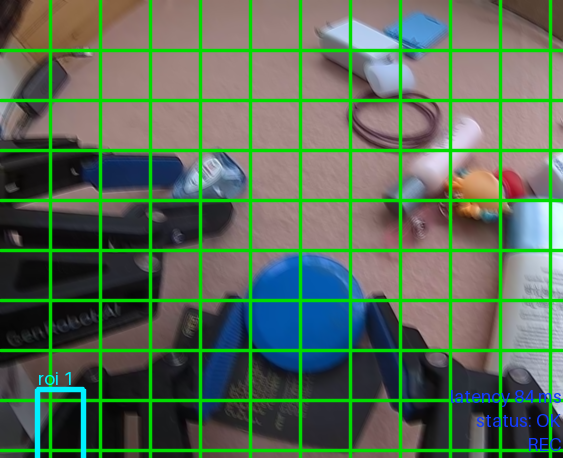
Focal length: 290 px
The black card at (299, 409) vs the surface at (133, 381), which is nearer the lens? Going with the surface at (133, 381).
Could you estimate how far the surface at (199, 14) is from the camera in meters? Maybe 0.250 m.
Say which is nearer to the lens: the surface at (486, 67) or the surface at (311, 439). It looks like the surface at (311, 439) is nearer.
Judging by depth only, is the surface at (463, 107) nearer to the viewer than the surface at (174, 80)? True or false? true
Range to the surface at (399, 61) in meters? 0.164 m from the camera.
